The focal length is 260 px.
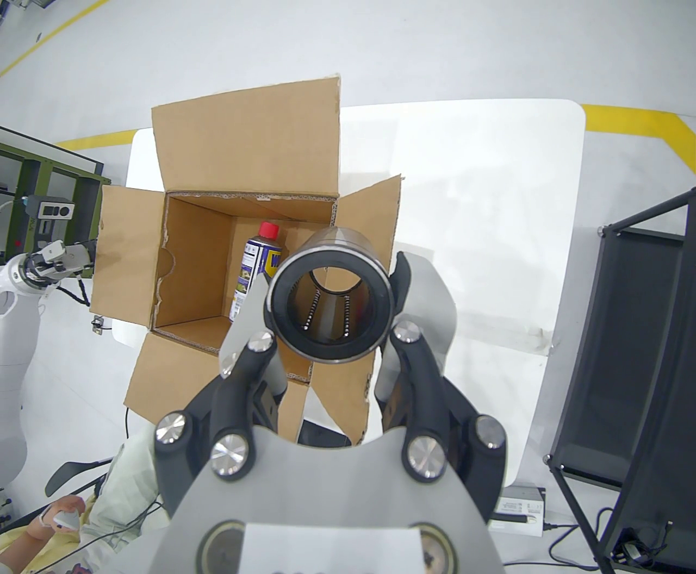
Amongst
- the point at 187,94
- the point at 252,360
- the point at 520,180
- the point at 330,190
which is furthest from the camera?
the point at 187,94

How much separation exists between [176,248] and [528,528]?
53.29 inches

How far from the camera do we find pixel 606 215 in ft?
2.707

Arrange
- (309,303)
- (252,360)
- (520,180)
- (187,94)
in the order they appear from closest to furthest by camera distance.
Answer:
1. (252,360)
2. (309,303)
3. (520,180)
4. (187,94)

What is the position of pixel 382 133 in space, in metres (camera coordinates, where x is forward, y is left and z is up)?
(0.448, -0.080, 0.255)

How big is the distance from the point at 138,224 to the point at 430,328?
49.7 cm

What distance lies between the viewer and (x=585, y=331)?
32.39 inches

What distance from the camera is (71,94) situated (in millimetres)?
2046

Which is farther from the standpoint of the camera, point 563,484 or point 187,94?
point 187,94

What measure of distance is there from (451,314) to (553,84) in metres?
1.322

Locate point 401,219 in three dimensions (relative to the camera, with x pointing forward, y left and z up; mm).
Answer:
(436, -109, 99)

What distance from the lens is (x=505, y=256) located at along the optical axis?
1.242ft

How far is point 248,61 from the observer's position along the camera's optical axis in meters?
1.377

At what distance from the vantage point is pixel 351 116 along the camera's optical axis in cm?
47.1

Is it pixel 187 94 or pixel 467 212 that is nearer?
pixel 467 212

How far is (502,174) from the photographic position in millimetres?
377

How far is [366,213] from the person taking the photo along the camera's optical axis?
0.241 meters

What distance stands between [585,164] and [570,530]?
1.294 m

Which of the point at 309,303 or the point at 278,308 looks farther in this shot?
the point at 309,303

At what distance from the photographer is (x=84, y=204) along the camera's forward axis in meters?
1.634

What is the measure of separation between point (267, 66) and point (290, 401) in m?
1.662

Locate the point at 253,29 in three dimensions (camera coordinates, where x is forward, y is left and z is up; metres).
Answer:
(1.380, 0.471, 1.420)

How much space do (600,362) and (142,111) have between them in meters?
2.756
